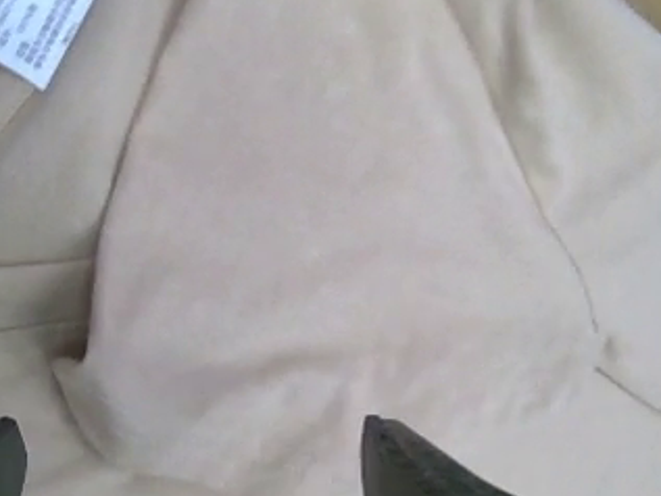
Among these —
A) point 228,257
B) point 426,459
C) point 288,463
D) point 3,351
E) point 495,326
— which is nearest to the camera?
point 426,459

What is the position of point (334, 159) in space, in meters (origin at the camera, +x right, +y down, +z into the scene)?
(0.001, -0.027, 0.256)

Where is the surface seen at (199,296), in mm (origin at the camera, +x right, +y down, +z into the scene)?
(-38, 14, 236)

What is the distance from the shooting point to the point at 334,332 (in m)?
0.264

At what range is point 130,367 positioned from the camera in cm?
22.7

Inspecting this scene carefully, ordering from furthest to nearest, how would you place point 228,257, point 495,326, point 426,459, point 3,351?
point 495,326 > point 228,257 > point 3,351 > point 426,459

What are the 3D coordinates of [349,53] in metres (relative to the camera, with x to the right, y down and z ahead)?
(0.005, -0.057, 0.254)

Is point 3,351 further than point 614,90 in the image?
No

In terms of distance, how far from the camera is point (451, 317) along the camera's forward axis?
0.291 metres

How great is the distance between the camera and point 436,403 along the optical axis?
292mm

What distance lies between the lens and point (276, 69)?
0.241 metres

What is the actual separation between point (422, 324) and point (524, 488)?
0.299ft

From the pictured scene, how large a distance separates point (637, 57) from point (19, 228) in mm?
232

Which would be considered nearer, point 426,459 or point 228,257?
point 426,459

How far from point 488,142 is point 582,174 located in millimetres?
48

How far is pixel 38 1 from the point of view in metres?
0.199

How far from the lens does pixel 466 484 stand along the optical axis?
0.107 m

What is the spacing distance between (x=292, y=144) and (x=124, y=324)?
73mm

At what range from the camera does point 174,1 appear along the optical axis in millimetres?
221

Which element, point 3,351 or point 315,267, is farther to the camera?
point 315,267

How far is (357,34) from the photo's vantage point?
25.5 cm

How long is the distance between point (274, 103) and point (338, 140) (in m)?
0.025

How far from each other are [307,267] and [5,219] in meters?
0.093
